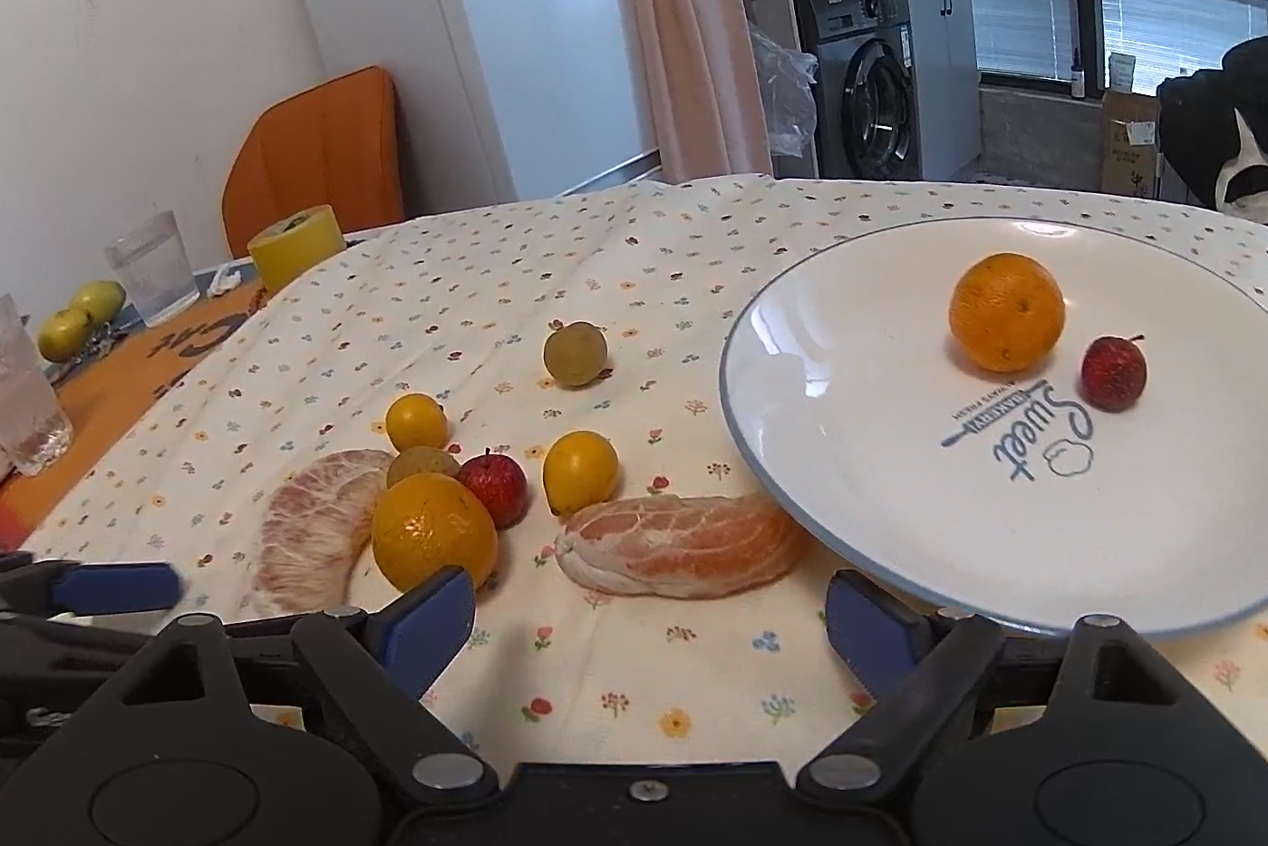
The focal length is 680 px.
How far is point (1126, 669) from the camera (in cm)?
6.9
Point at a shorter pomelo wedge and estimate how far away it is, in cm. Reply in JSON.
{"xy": [681, 547], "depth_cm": 17.2}
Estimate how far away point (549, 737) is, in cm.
15.3
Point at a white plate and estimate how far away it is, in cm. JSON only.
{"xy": [882, 505], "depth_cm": 18.5}
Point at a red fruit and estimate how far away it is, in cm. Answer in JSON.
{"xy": [1113, 373], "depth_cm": 18.9}
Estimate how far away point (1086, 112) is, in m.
1.891
